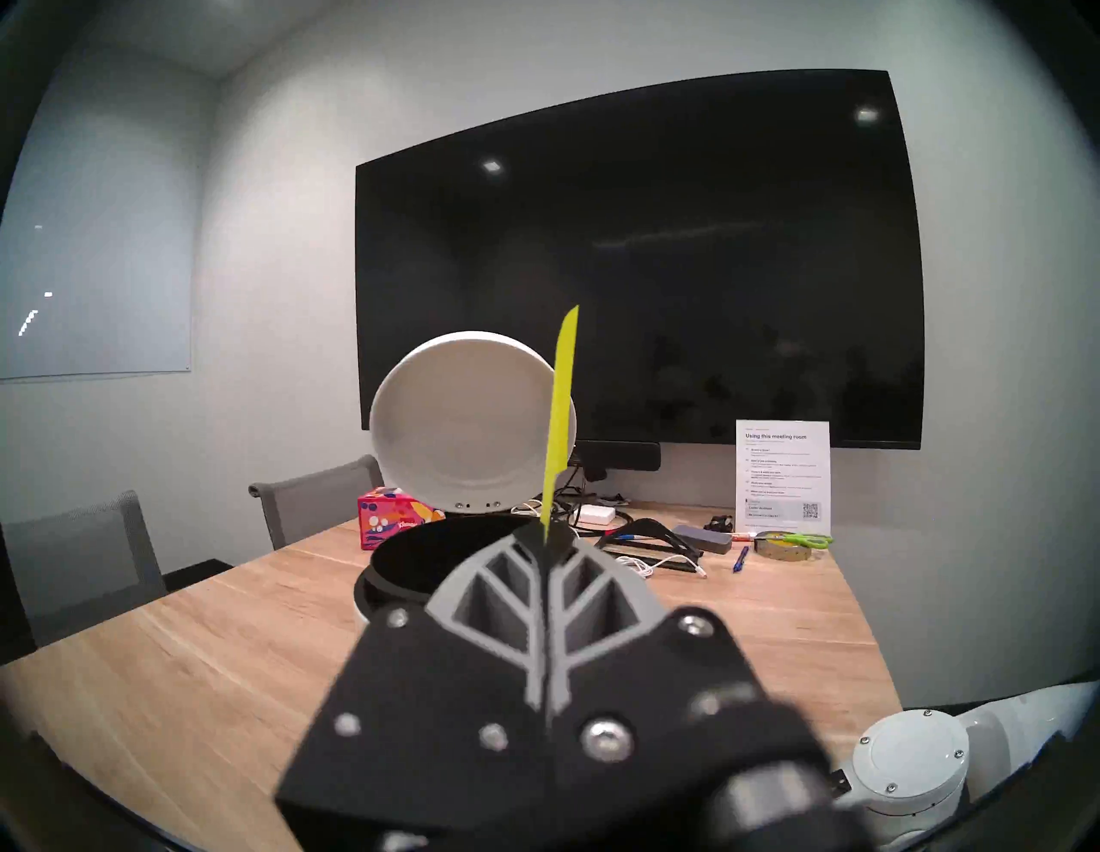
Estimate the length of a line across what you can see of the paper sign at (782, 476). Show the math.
Actual size ≈ 21.5 cm
Endpoints: (736, 476), (830, 478)
Size in the image = sqrt((830 - 736)^2 + (478 - 476)^2) = 94 px
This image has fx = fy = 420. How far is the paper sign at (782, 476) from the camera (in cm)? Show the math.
Depth = focal length * actual size / size in the image = 420 * 21.5 / 94 = 96.1 cm
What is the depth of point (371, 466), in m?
1.299
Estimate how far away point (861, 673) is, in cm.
44.9
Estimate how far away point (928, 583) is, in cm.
98.0
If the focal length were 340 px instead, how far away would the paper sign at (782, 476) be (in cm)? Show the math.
Depth = focal length * actual size / size in the image = 340 * 21.5 / 94 = 77.8 cm
